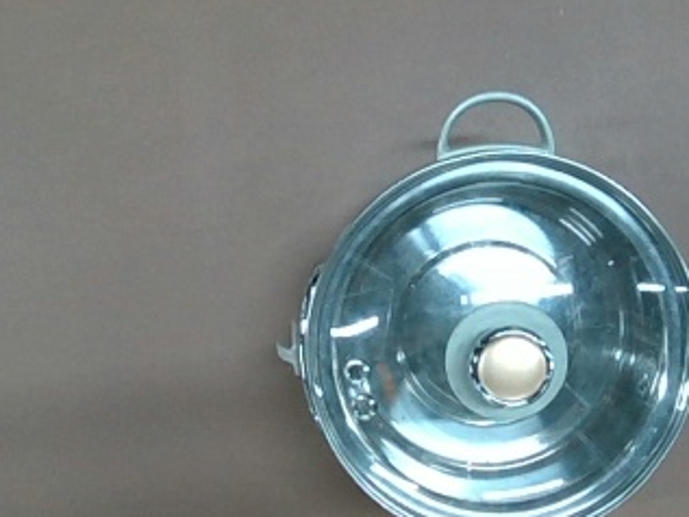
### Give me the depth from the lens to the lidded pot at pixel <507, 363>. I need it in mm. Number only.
450

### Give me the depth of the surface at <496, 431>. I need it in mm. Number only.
566

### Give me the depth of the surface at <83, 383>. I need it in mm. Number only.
655

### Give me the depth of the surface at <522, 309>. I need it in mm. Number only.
473

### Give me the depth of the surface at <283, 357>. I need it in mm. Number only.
587

